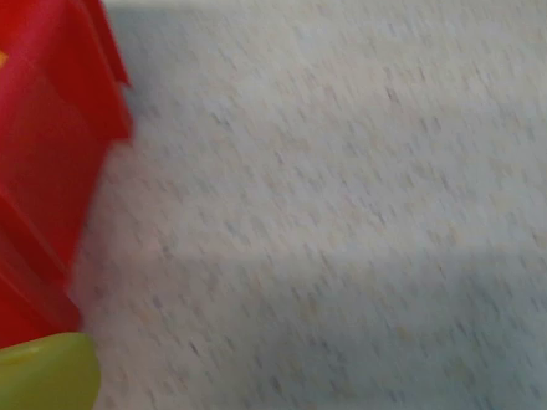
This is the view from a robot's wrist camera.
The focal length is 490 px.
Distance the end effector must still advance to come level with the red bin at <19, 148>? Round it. Around 6 cm to go.
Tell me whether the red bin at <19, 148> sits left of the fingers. yes
